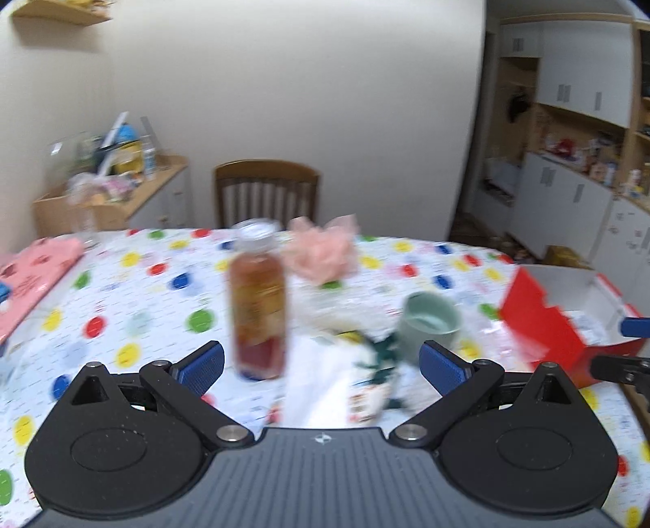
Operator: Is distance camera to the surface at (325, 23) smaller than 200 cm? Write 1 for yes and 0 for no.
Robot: 1
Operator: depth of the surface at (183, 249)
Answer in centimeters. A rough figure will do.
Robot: 59 cm
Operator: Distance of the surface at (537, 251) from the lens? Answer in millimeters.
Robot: 2043 mm
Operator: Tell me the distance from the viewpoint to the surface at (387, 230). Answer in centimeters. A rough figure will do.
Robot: 145 cm
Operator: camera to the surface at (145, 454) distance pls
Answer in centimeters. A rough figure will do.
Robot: 4 cm
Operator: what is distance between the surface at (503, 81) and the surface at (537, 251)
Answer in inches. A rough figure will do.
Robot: 70 in
